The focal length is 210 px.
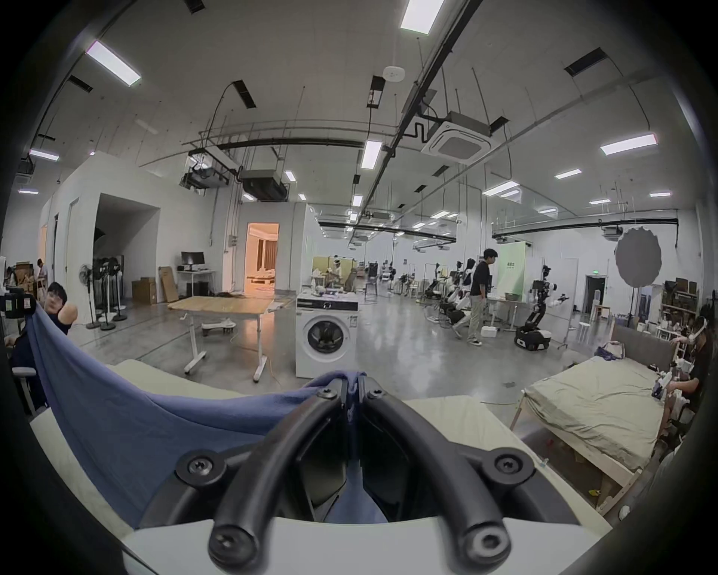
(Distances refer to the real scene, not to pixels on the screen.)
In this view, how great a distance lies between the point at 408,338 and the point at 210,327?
3213mm

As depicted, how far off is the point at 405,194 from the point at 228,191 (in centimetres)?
684.3

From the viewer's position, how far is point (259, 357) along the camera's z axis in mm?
1953

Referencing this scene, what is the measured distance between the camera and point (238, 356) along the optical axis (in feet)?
7.23

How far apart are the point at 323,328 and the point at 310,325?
160mm

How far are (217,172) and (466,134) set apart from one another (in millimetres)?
5919

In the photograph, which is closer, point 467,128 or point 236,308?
point 236,308

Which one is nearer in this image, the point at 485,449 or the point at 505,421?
the point at 485,449

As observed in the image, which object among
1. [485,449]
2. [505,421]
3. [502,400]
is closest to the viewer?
[485,449]

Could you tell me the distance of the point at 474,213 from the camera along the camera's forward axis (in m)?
6.15

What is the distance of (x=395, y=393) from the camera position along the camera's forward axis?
1860 mm

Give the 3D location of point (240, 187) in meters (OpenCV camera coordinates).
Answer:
(-3.884, -3.290, 5.736)

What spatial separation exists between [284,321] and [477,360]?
11.377ft

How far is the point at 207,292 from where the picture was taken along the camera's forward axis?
5.05 m

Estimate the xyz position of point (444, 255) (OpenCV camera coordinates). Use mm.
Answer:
(3342, -1264, 7811)

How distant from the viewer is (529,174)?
5196 mm

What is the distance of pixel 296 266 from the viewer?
6.51 meters

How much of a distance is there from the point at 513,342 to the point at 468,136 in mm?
3701

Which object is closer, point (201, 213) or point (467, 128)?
point (467, 128)

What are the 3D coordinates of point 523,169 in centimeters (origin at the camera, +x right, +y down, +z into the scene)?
(557.5, -403.4, 503.5)

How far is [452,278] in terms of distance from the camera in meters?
5.80

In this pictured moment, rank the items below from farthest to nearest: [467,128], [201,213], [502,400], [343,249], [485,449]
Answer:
[343,249] → [201,213] → [467,128] → [502,400] → [485,449]

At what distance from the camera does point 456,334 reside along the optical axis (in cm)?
383.7
